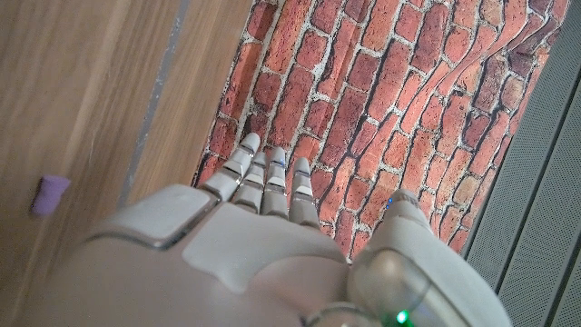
depth check: the point at x=207, y=157 vs the point at x=533, y=239, which is farther
Return JSON. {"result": "point at x=533, y=239"}
depth check: the point at x=413, y=101 vs the point at x=117, y=115, which is farther
Return JSON. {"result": "point at x=413, y=101"}
depth check: the point at x=201, y=27 vs the point at x=131, y=24, which is farther
Return JSON. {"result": "point at x=201, y=27"}
Guess how far the point at x=209, y=24 is from the lens. In cm, please. Return JSON. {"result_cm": 30.9}
What's the straight distance from the point at x=131, y=24 over to the point at x=207, y=157? In cm, please. Return JSON. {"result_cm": 37.7}
